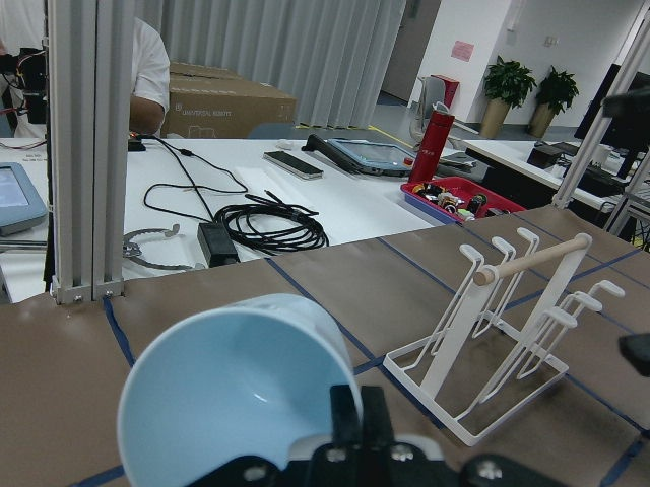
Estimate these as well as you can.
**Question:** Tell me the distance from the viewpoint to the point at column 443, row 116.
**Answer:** Its depth is about 126.6 centimetres.

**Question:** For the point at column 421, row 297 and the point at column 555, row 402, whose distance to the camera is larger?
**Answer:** The point at column 421, row 297 is farther.

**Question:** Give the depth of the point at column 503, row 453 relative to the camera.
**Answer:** Looks like 48.1 centimetres.

